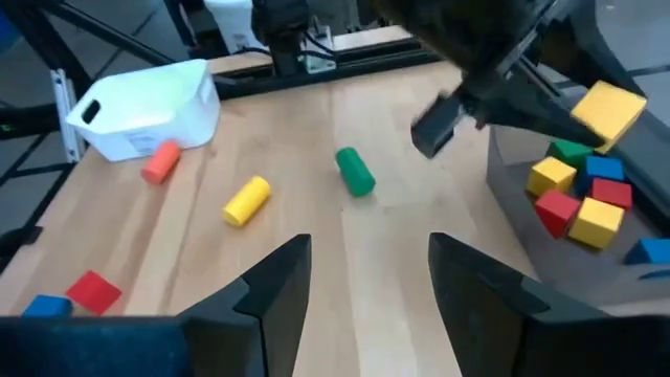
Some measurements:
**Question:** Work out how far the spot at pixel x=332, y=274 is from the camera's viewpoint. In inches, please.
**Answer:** Approximately 13.6 inches

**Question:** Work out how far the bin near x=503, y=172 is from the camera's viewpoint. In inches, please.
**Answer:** Approximately 13.3 inches

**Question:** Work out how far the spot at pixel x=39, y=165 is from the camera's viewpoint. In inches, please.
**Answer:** Approximately 80.9 inches

